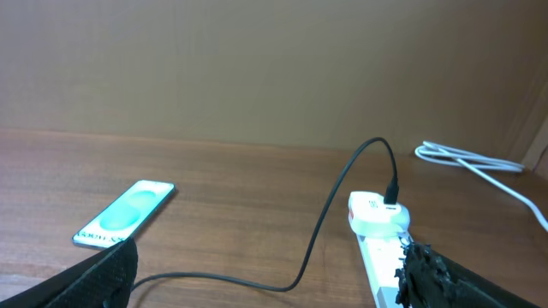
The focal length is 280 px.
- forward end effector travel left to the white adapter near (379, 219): 20cm
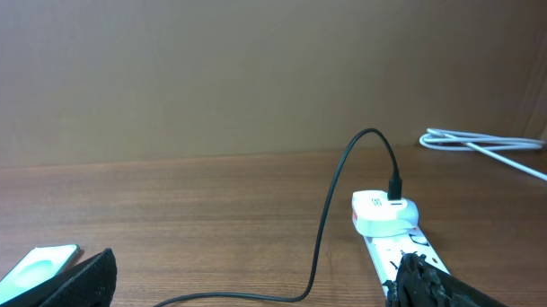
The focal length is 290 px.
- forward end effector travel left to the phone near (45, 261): 20cm
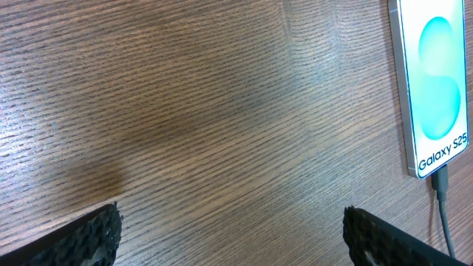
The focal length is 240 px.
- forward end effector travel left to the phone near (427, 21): 12cm
